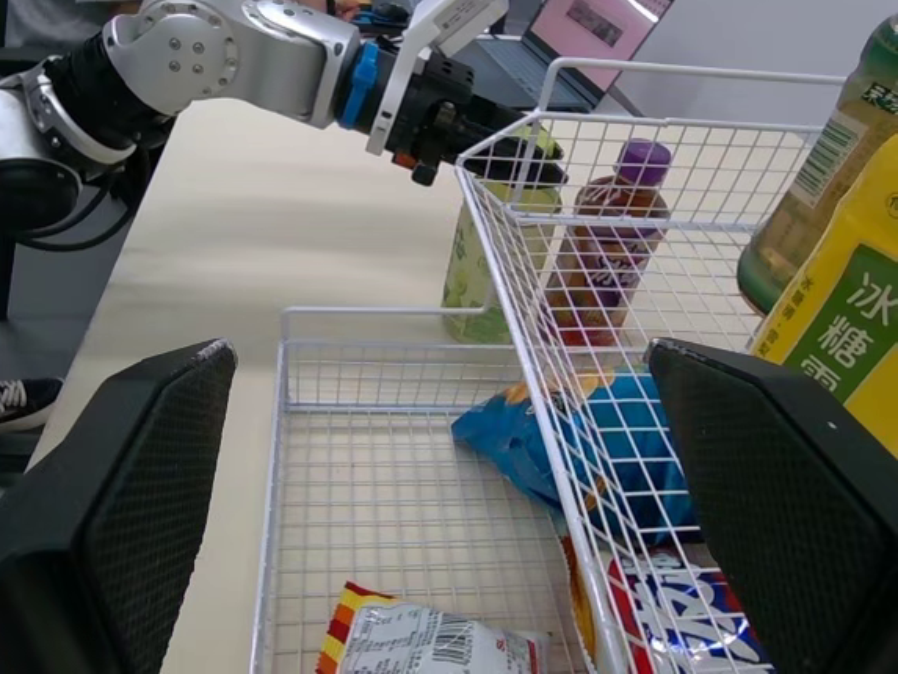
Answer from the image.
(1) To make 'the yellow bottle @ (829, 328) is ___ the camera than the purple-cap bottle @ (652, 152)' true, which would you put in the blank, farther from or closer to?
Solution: closer to
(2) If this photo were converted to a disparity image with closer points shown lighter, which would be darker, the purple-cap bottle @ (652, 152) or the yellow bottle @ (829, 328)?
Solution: the purple-cap bottle
